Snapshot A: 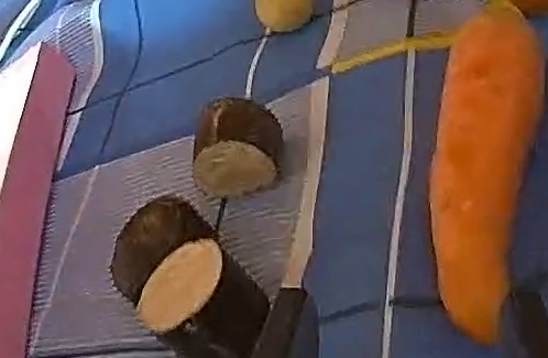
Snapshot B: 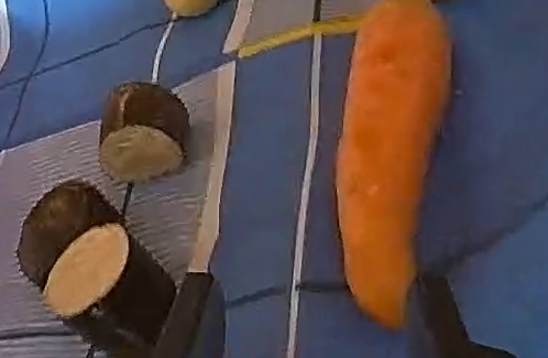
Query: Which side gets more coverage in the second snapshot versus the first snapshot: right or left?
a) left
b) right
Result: b
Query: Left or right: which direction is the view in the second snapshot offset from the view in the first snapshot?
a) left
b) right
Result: b
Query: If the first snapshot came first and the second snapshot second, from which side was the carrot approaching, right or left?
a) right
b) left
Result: a
